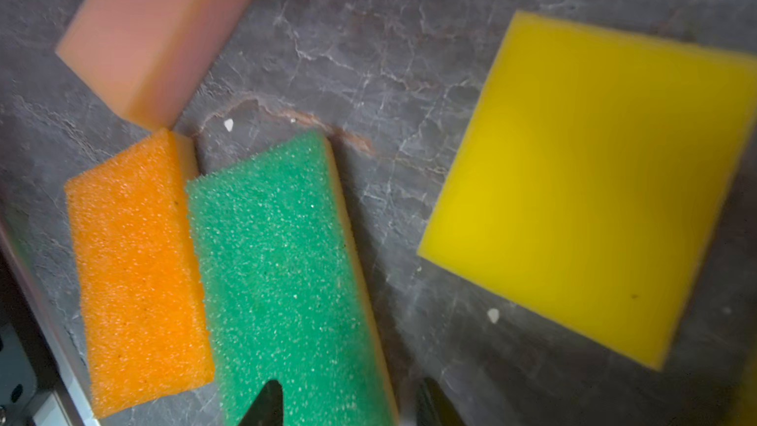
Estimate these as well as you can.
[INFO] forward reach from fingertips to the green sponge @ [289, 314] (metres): 0.042
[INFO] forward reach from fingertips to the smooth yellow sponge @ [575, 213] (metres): 0.027
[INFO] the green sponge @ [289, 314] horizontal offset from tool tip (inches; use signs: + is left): +0.8
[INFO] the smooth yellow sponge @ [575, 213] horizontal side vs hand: right
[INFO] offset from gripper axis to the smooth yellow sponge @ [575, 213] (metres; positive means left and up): (-0.072, +0.041)
